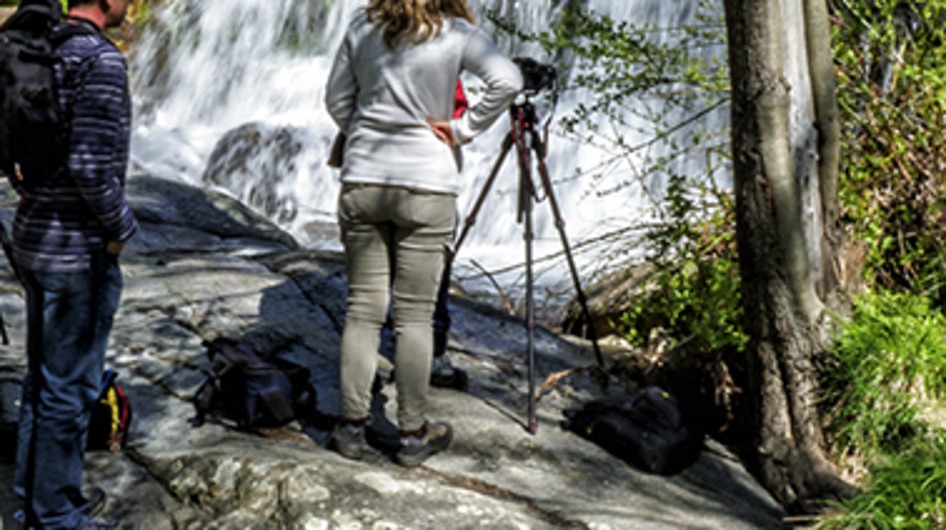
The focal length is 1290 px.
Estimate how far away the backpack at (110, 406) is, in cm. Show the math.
Edge pixels: (114, 370), (97, 450)
Physical span: about 28.8 cm
Span in the image = sqrt((114 - 97)^2 + (450 - 370)^2) = 82 px
Distance = focal length * physical span / span in the image = 1290 * 28.8 / 82 = 453.1 cm
